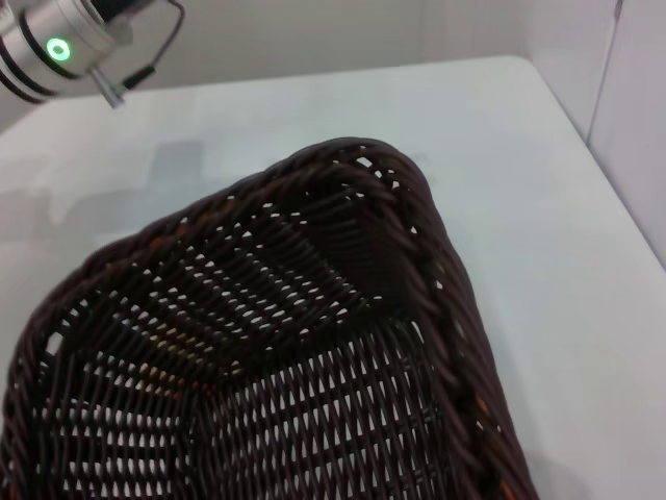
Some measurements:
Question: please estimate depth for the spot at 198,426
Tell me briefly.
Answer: Its depth is about 383 mm.

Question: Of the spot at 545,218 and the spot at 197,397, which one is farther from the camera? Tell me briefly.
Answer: The spot at 545,218, I'd say.

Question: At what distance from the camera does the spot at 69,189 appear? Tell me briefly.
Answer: Around 573 mm.

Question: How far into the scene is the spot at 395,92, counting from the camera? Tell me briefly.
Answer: Somewhere near 663 mm.

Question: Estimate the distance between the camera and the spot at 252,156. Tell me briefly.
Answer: It's 594 mm away.

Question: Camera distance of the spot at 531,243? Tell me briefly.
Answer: Roughly 487 mm from the viewpoint.

